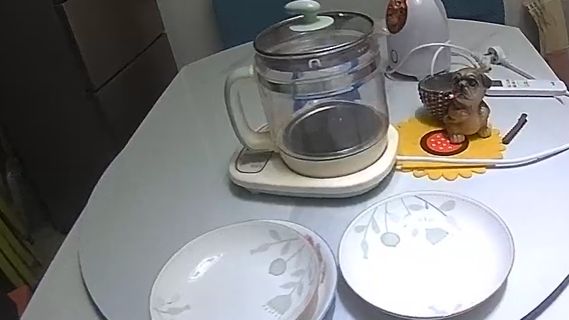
The white bowl at column 239, row 283: which way does the small brown dog figurine have to move to get there, right or left?
A. right
B. left
B

is the top plate at column 430, row 254 left or right of the white bowl at column 239, row 283 in this picture?
A. right
B. left
A

Is the width of the top plate at column 430, row 254 over 40cm?
A. Yes
B. No
B

